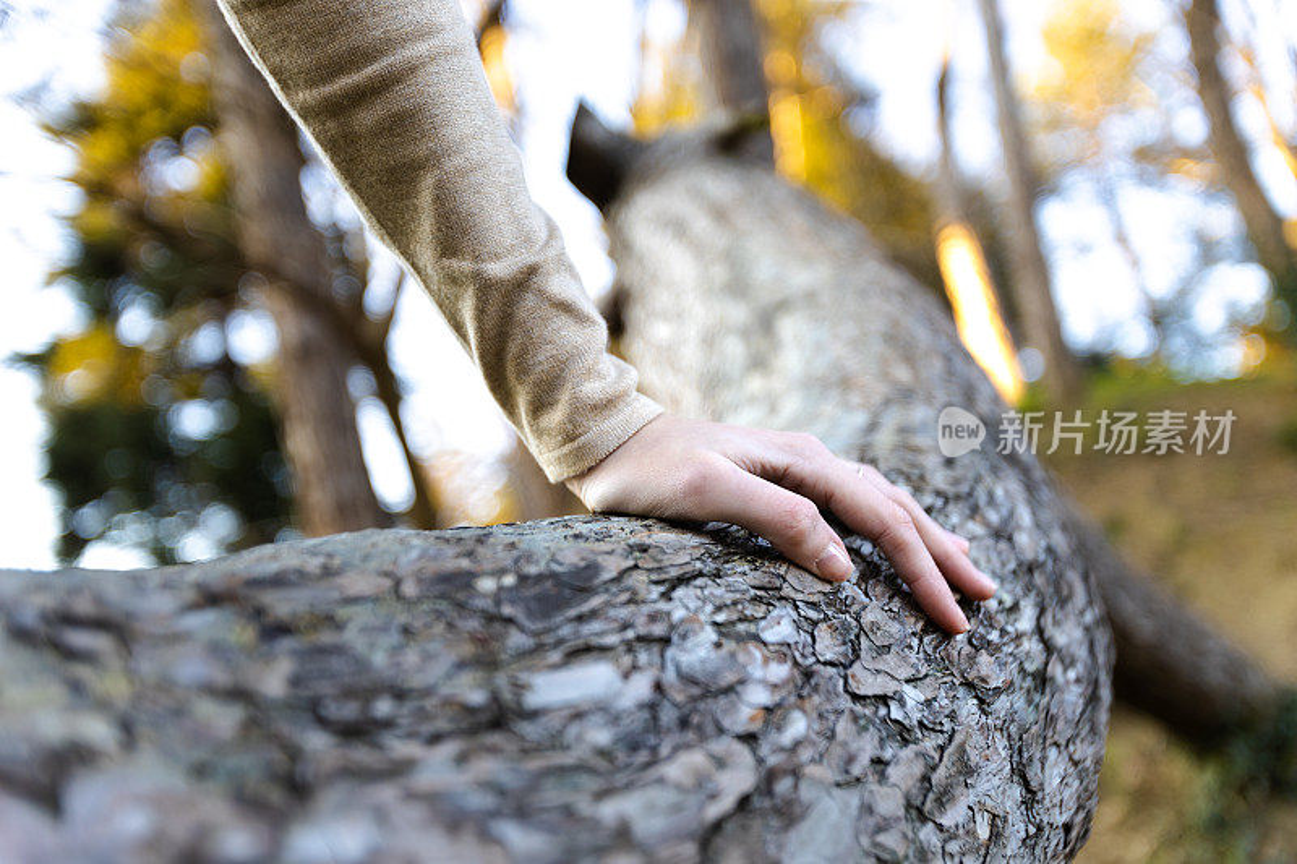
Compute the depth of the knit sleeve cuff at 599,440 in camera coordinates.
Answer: 49.1 cm
